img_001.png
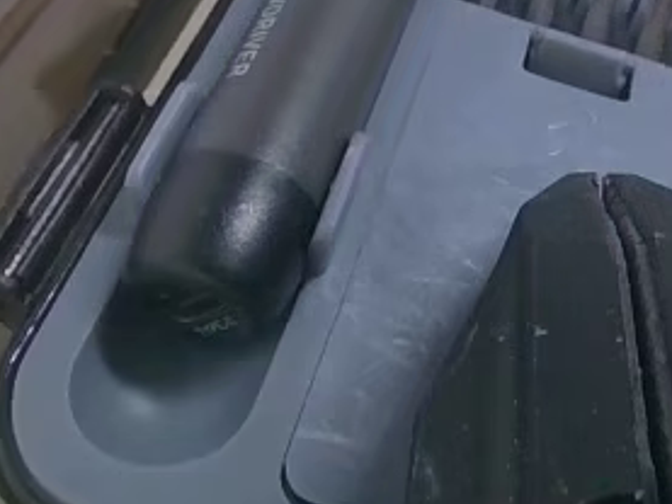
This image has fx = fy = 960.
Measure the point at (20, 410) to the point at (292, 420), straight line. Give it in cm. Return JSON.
{"answer_cm": 2.5}
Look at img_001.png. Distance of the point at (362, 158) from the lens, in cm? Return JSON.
{"answer_cm": 10.5}
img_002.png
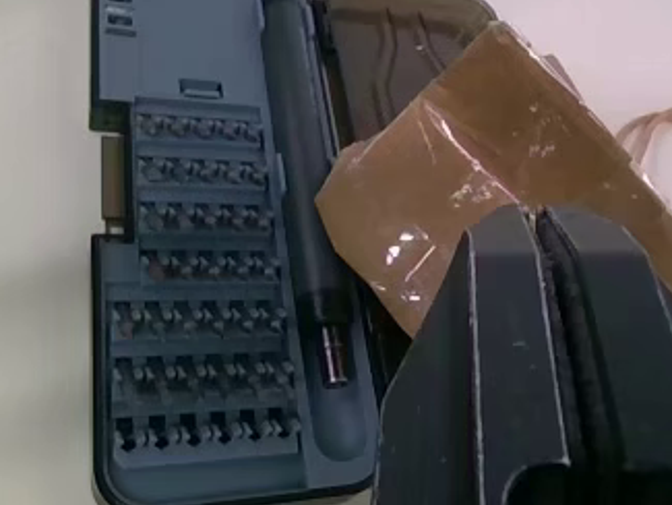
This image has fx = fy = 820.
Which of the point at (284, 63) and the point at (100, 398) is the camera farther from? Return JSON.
{"answer": "point at (284, 63)"}
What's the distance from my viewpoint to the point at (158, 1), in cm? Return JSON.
{"answer_cm": 27.6}
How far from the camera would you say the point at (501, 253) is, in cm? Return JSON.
{"answer_cm": 7.8}
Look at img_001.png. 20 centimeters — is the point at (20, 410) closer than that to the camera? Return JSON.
{"answer": true}
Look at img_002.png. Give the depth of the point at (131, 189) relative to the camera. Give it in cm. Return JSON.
{"answer_cm": 24.2}
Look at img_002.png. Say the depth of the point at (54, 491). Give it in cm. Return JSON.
{"answer_cm": 22.3}
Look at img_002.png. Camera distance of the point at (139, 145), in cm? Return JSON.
{"answer_cm": 25.0}
